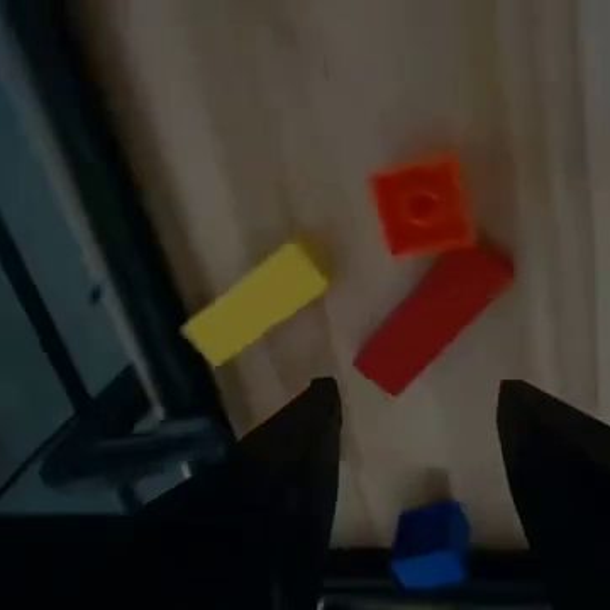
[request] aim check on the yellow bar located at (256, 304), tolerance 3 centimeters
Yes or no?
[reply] No.
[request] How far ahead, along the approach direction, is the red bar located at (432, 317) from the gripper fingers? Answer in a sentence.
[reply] For the fingertips to be even with the red bar located at (432, 317), the arm must advance 10.5 centimeters.
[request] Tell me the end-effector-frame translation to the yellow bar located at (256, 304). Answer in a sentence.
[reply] The TCP reaches the yellow bar located at (256, 304) after a tool-frame translation of 6.3 centimeters left, 2.1 centimeters down and 12.0 centimeters forward.
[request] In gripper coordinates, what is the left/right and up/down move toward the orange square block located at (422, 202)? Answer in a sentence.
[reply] To line the gripper up with the orange square block located at (422, 202) in its own frame, it should move 0.4 centimeters right and 2.5 centimeters up.
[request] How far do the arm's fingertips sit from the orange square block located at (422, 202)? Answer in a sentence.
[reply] The gap between the jaw tips and the orange square block located at (422, 202) is about 9.8 centimeters.
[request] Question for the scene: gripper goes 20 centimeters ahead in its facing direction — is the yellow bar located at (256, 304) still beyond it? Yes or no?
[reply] No.
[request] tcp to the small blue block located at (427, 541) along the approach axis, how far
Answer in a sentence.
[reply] The fingertips would come level with the small blue block located at (427, 541) after a forward move of 11.1 centimeters.
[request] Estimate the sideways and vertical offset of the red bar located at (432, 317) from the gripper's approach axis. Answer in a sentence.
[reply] The alignment correction needed for the red bar located at (432, 317) in the gripper frame is 1.0 centimeters right and 2.1 centimeters down.
